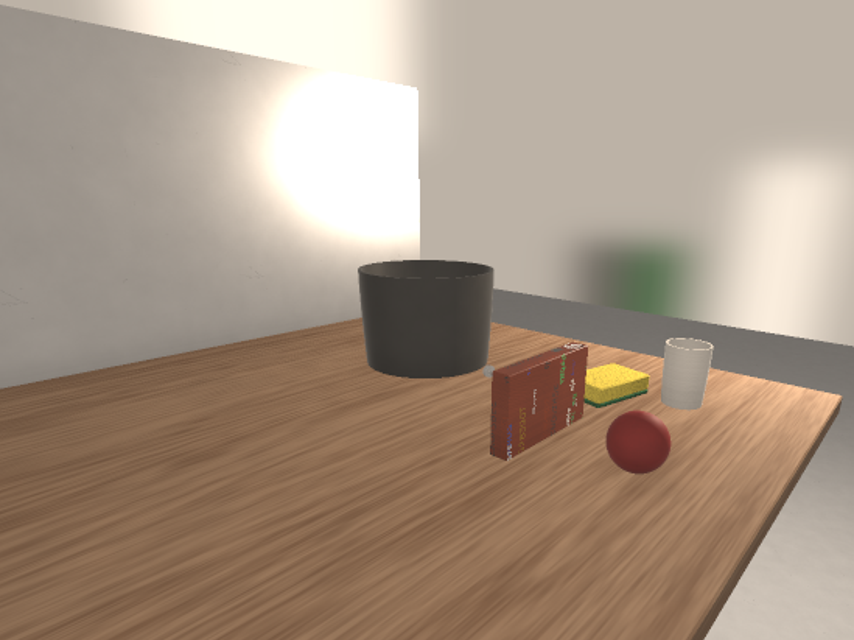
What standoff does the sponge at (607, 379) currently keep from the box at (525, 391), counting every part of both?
4.3 centimetres
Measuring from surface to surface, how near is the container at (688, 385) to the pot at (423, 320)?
28.4 centimetres
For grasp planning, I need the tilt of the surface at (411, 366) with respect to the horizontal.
86 degrees
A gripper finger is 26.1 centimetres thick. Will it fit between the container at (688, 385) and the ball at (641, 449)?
nope
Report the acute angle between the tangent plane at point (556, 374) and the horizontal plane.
90 degrees
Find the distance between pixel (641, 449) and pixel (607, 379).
24.8 centimetres
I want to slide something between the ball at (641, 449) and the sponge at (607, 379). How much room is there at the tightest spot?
14.1 centimetres
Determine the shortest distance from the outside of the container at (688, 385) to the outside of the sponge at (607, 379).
2.3 centimetres
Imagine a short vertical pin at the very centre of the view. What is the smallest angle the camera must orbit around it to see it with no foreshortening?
13 degrees
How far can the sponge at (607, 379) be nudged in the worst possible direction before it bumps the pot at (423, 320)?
16.1 centimetres
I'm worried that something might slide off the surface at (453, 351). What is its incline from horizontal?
86 degrees
